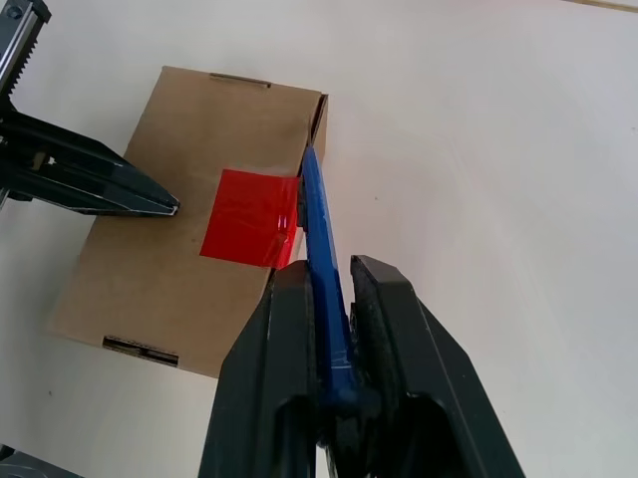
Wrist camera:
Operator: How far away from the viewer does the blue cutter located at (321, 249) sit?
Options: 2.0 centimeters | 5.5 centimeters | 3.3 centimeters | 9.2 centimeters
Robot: 9.2 centimeters
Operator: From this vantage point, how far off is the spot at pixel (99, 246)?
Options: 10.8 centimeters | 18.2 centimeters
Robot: 18.2 centimeters
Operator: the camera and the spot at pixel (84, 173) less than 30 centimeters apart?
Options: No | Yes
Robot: Yes
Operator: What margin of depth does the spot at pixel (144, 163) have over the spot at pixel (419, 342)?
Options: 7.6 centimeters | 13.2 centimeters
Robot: 13.2 centimeters
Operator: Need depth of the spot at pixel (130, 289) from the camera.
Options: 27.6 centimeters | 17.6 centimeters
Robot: 17.6 centimeters
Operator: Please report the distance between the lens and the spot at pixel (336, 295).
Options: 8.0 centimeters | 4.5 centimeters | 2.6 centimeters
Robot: 8.0 centimeters
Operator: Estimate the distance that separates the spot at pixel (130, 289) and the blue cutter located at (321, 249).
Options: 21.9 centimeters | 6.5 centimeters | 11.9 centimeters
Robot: 11.9 centimeters
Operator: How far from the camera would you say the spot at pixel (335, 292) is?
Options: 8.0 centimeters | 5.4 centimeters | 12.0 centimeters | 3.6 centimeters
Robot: 8.0 centimeters
